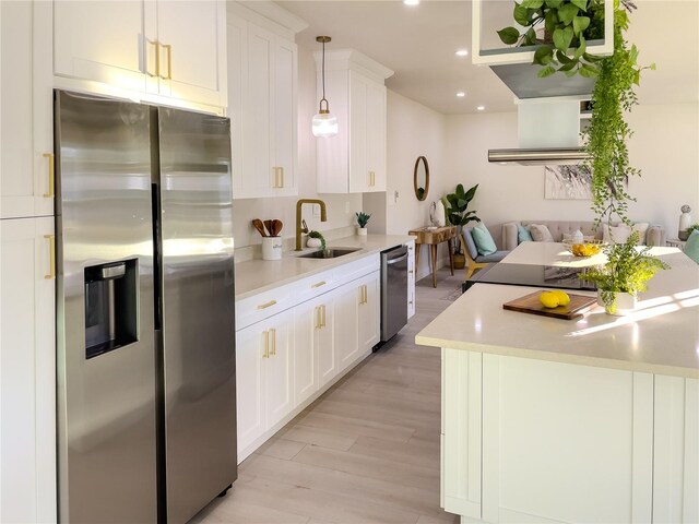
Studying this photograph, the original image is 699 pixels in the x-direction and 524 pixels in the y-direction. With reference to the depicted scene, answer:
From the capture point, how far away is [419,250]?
8305 millimetres

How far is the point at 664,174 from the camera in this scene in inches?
335

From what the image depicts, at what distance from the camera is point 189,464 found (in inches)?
93.0

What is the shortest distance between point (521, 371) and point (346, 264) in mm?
2158

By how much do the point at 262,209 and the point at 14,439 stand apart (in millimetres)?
2721

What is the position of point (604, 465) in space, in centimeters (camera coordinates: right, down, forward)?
(91, 72, 207)

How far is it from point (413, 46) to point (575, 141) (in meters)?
2.30

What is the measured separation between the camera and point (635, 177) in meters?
8.60

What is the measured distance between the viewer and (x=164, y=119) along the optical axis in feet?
7.06

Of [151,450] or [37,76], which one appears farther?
[151,450]

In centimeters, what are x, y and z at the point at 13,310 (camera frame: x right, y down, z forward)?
(-96, 14, 167)

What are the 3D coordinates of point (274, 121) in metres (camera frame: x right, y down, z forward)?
(-0.48, -0.89, 3.71)

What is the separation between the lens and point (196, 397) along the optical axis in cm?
239

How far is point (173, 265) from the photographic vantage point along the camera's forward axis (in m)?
2.22

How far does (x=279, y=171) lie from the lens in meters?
3.77

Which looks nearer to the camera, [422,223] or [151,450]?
[151,450]

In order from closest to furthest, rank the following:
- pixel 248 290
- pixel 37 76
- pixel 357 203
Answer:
pixel 37 76
pixel 248 290
pixel 357 203

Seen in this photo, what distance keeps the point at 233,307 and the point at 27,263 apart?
1.01 m

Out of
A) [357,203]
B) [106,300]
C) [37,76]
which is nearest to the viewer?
[37,76]

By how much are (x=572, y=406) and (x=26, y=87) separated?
2056mm

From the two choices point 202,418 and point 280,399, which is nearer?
point 202,418

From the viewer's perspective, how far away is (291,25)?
3.85 metres

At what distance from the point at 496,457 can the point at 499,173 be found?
7936 millimetres
